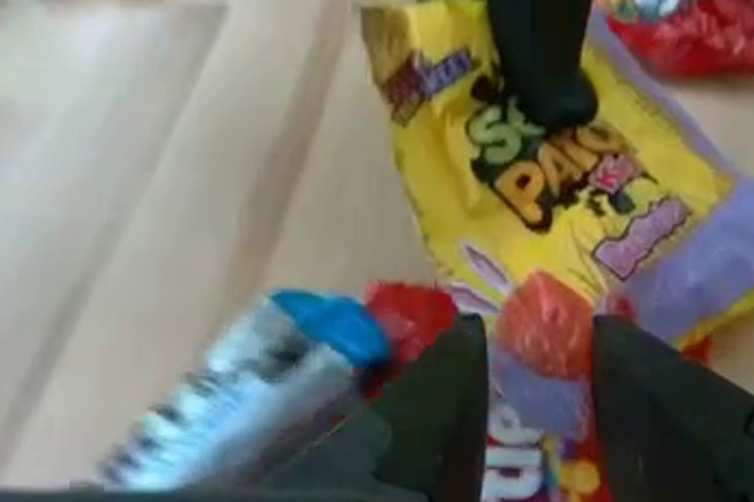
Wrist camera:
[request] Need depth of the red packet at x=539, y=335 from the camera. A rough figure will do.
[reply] 109 millimetres
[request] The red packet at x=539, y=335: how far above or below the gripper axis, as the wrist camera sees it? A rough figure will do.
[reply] up by 2 millimetres
